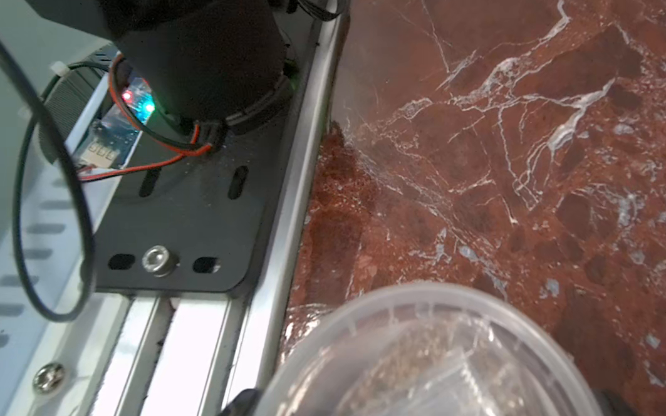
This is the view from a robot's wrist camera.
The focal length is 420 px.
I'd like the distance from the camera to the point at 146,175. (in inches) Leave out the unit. 8.3
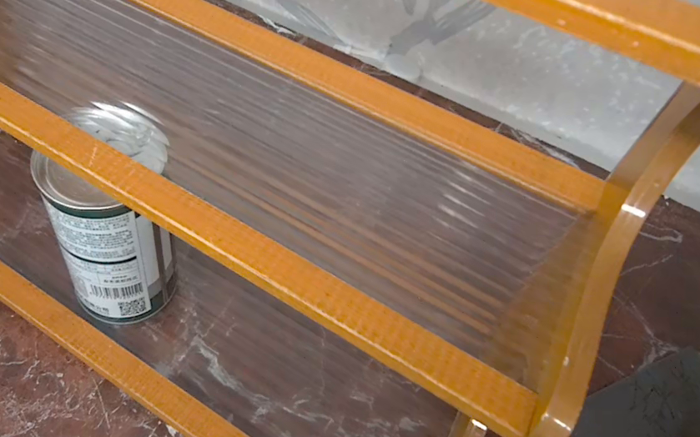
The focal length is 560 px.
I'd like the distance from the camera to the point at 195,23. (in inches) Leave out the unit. 13.5
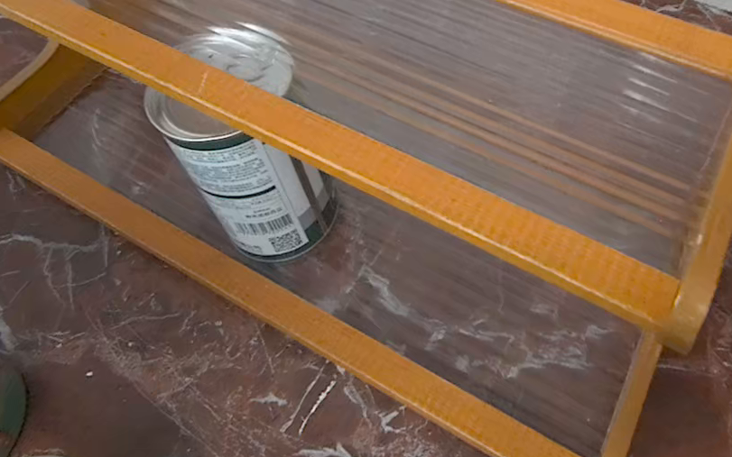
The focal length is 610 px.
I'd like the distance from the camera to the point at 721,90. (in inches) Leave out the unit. 9.9
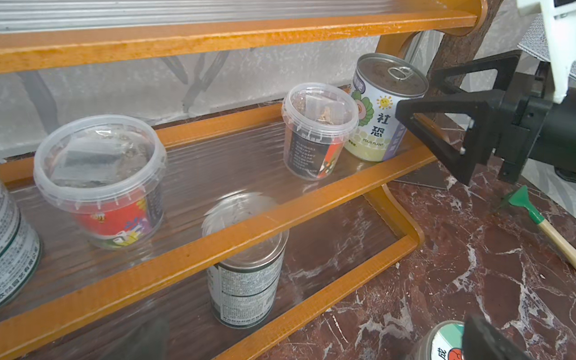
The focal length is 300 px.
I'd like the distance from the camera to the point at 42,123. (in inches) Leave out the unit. 19.3
